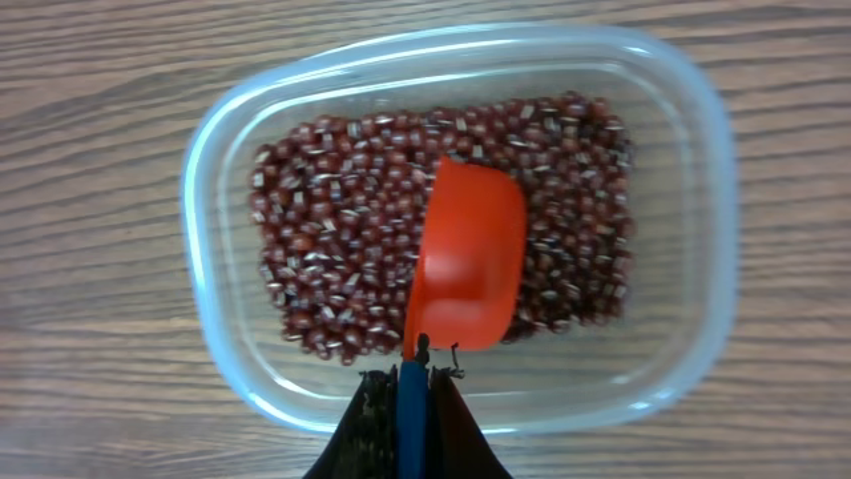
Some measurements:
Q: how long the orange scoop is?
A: 5.5 cm
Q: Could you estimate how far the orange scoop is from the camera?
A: 12.3 cm
